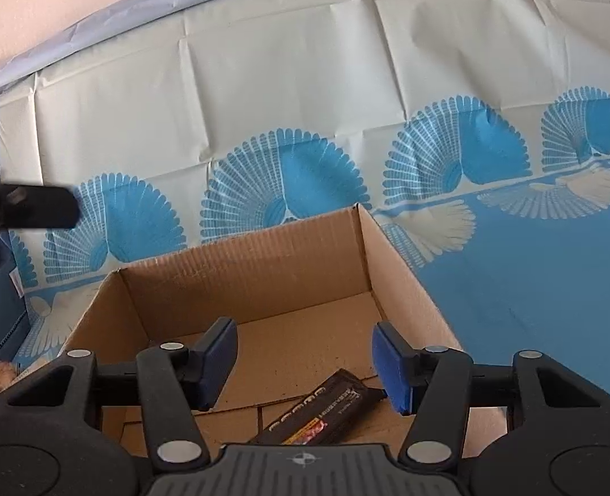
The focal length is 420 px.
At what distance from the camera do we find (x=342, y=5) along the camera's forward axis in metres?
0.620

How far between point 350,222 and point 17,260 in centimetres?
60.7

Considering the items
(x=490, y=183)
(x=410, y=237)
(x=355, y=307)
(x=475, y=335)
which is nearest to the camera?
(x=475, y=335)

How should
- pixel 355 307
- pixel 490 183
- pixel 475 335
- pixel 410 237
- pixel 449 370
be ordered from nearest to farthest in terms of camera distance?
pixel 449 370 < pixel 475 335 < pixel 355 307 < pixel 410 237 < pixel 490 183

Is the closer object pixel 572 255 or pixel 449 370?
pixel 449 370

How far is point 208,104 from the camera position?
0.642 meters

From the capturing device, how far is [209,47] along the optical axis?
0.626m

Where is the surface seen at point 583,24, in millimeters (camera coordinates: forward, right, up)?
(622, 559, 439)

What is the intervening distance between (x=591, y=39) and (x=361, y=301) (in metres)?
0.715

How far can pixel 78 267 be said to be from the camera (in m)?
0.657

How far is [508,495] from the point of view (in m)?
0.046

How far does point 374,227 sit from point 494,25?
531 millimetres

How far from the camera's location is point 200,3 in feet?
2.023

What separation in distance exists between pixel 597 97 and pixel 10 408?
926mm

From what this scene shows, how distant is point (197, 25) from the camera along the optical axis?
620mm

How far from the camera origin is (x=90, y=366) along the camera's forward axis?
82 millimetres

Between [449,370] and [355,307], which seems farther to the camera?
[355,307]

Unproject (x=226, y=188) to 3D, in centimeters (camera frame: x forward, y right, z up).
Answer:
(66.0, -12.5, 9.4)

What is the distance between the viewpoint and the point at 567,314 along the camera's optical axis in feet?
1.238

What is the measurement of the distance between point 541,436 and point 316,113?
2.132 feet

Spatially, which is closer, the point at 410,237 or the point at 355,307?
the point at 355,307

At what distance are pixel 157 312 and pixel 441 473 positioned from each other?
45.2 centimetres

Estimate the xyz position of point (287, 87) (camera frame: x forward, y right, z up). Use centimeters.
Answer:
(64.6, -2.9, 25.8)
